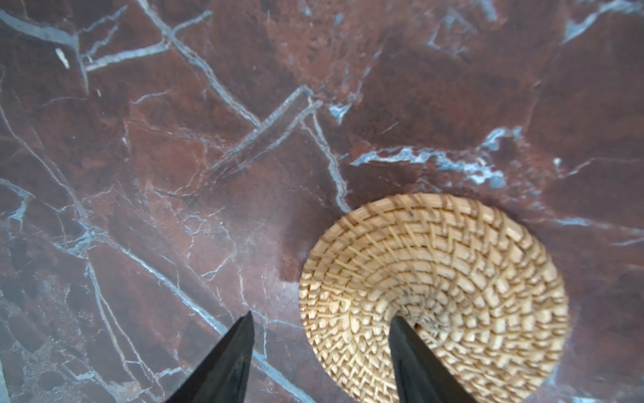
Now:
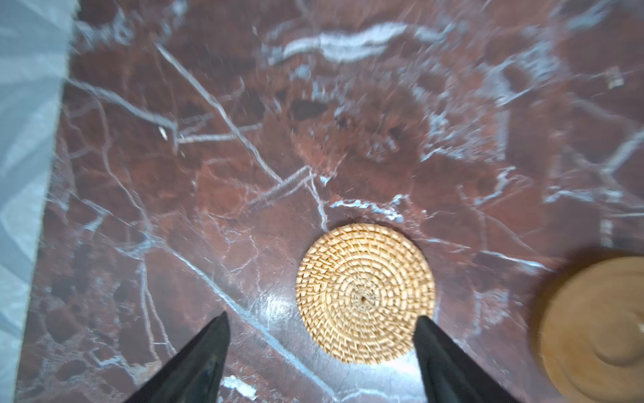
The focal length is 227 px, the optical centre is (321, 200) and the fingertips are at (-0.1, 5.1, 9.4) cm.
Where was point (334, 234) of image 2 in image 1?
[362, 217]
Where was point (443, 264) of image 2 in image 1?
[590, 269]
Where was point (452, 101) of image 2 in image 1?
out of view
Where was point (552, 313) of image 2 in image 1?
out of view
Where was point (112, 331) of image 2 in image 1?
[78, 344]
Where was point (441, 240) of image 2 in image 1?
[593, 221]
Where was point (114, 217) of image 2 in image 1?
[39, 201]
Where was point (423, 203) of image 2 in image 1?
[556, 143]
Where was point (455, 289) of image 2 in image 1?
[610, 316]
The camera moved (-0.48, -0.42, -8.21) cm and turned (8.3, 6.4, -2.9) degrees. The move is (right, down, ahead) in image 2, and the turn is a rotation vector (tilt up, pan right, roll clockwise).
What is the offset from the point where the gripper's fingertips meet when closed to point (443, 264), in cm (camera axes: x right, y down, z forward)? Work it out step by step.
In image 1: (590, 269)
Lens distortion: small
Corrected for the turn = (590, 269) rotated by (-8.3, -6.4, 2.9) degrees = (544, 309)
Shift in x = 544 - 443 = 101 px
Pixels from centre = 544 - 321 = 223 px
Depth = (focal length × move right - pixels from centre × move ahead) / shift = (227 × (-0.48) - 223 × (-8.21)) / 101 = (-108.96 - (-1830.83)) / 101 = 1721.87 / 101 = 17.0 cm
Right of the camera ≈ 9.2 cm
Down from the camera ≈ 4.5 cm
Offset = (right, down, depth) - fingertips = (9.2, 4.5, 17.0) - (-0.1, 5.1, 9.4) = (9.3, -0.6, 7.6) cm
If I closed now, would that point be between the fingertips? no
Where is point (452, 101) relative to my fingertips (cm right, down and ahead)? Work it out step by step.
In image 1: out of view, so can't triangulate
Estimated depth ≈ 15.9 cm
Right of the camera ≈ 9.2 cm
Down from the camera ≈ -6.5 cm
Offset = (right, down, depth) - fingertips = (9.2, -6.5, 15.9) - (-0.1, 5.1, 9.4) = (9.3, -11.6, 6.5) cm
If I closed now, would that point be between the fingertips? no
